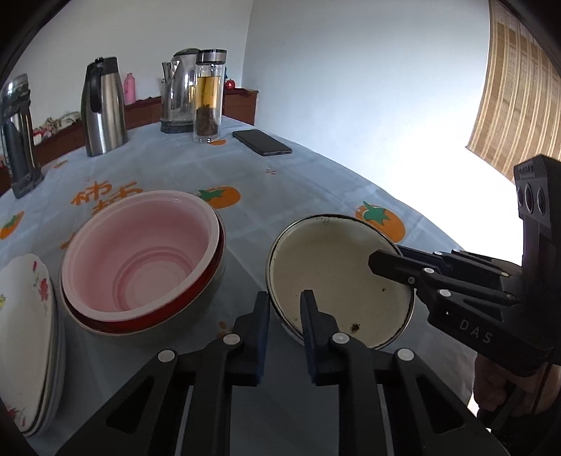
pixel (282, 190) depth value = 11.7 inches.
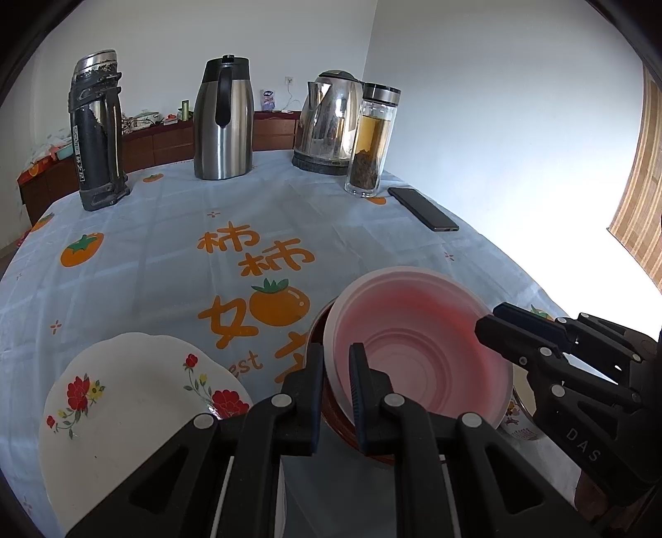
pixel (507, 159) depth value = 44.2 inches.
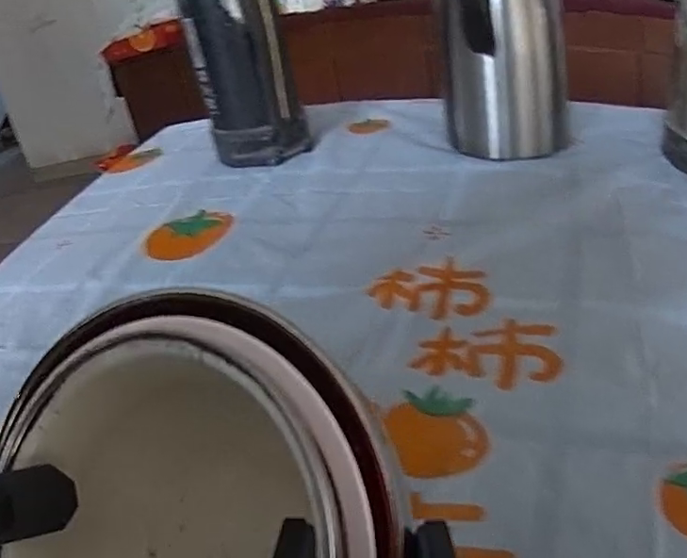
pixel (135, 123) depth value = 110.0 inches.
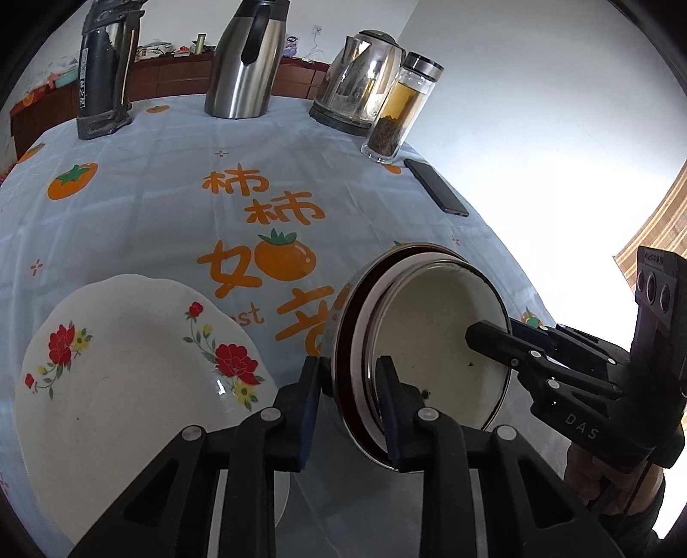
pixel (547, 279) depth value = 46.1 inches.
